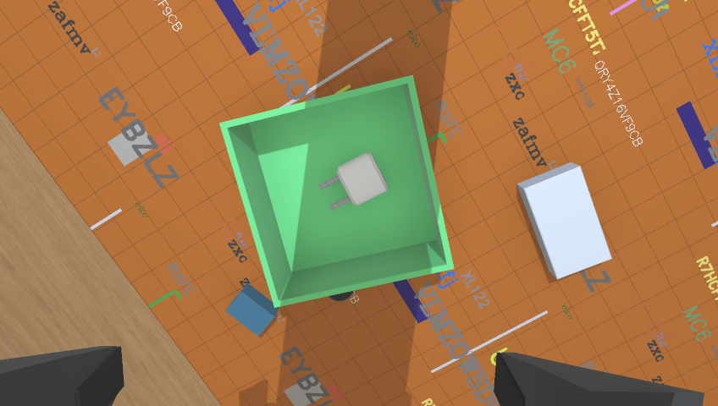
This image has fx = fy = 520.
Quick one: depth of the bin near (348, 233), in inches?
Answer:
17.0 inches.
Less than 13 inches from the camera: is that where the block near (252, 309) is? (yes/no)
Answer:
No.
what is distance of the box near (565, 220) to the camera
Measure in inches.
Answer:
16.0 inches.
